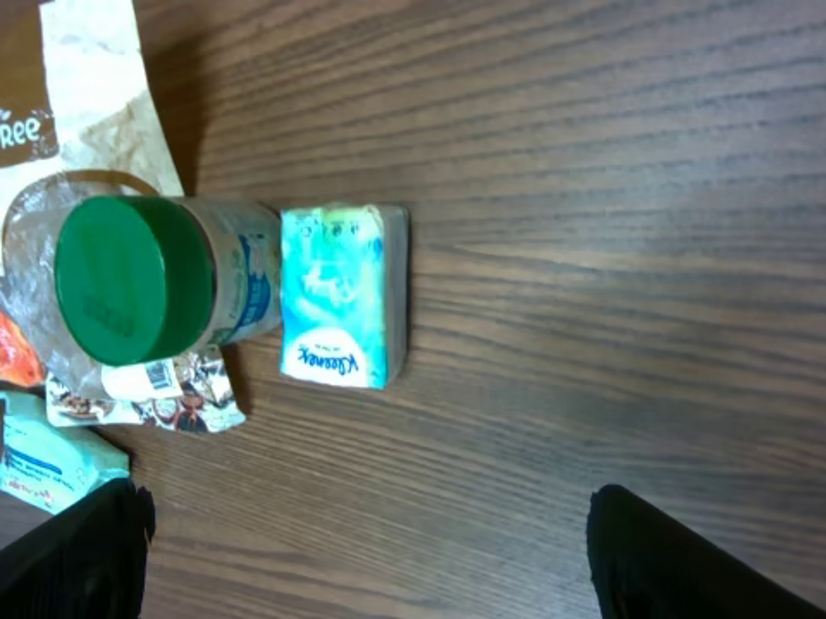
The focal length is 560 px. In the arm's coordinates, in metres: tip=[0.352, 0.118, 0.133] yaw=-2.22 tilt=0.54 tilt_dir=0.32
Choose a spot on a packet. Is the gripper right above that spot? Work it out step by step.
Packet: at (59, 463)
Spot straight below the gripper: (542, 355)
Error right in the image ≈ -0.291 m
Error up in the image ≈ -0.098 m
Image right, in the arm's axes = (cos(yaw), sin(yaw)) = (cos(-2.22), sin(-2.22)) = (-0.605, -0.797)
Image up, in the arm's axes = (-sin(yaw), cos(yaw)) = (0.797, -0.605)
Move = error right · image right + error up · image up = -0.291 · (-0.605, -0.797) + (-0.098) · (0.797, -0.605) = (0.098, 0.291) m
Goal = tip + move = (0.352, 0.118) + (0.098, 0.291) = (0.450, 0.409) m
Distance to move = √(0.098² + 0.291²) = 0.307 m
Lined up (within 0.02 m)? 0.307 ≥ 0.02, so no
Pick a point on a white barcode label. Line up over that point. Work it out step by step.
White barcode label: at (141, 380)
Spot straight below the gripper: (542, 355)
Error right in the image ≈ -0.200 m
Error up in the image ≈ -0.030 m
Image right, in the arm's axes = (cos(yaw), sin(yaw)) = (cos(-2.22), sin(-2.22)) = (-0.605, -0.797)
Image up, in the arm's axes = (-sin(yaw), cos(yaw)) = (0.797, -0.605)
Move = error right · image right + error up · image up = -0.200 · (-0.605, -0.797) + (-0.030) · (0.797, -0.605) = (0.097, 0.178) m
Goal = tip + move = (0.352, 0.118) + (0.097, 0.178) = (0.449, 0.296) m
Distance to move = √(0.097² + 0.178²) = 0.203 m
Lined up before moving (within 0.02 m)? 0.203 ≥ 0.02, so no
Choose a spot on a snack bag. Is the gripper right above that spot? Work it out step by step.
Snack bag: at (4, 358)
Spot straight below the gripper: (542, 355)
Error right in the image ≈ -0.337 m
Error up in the image ≈ -0.034 m
Image right, in the arm's axes = (cos(yaw), sin(yaw)) = (cos(-2.22), sin(-2.22)) = (-0.605, -0.797)
Image up, in the arm's axes = (-sin(yaw), cos(yaw)) = (0.797, -0.605)
Move = error right · image right + error up · image up = -0.337 · (-0.605, -0.797) + (-0.034) · (0.797, -0.605) = (0.177, 0.289) m
Goal = tip + move = (0.352, 0.118) + (0.177, 0.289) = (0.529, 0.407) m
Distance to move = √(0.177² + 0.289²) = 0.339 m
Lined up (within 0.02 m)? 0.339 ≥ 0.02, so no
